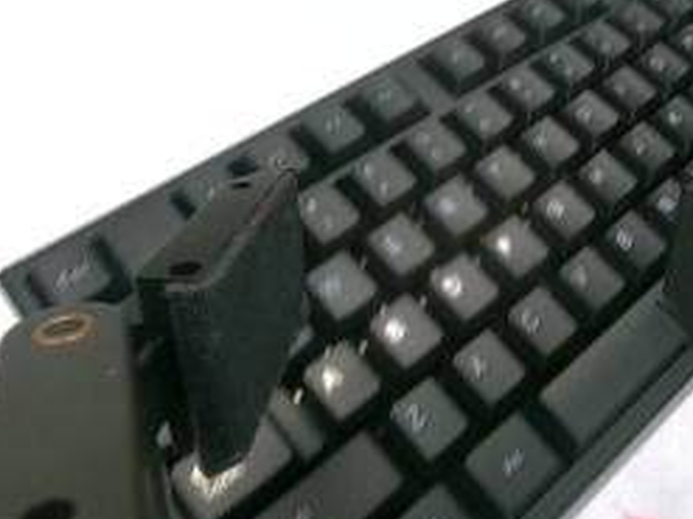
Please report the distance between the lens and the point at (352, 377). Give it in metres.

It's 0.140 metres away.

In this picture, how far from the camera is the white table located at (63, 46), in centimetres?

The camera is 22.3 centimetres from the white table located at (63, 46).

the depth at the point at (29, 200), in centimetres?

Around 19.1 centimetres.

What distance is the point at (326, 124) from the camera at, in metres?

0.175 metres from the camera.

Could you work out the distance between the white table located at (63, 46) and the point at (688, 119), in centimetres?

I get 20.7 centimetres.

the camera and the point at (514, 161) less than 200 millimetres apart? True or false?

True

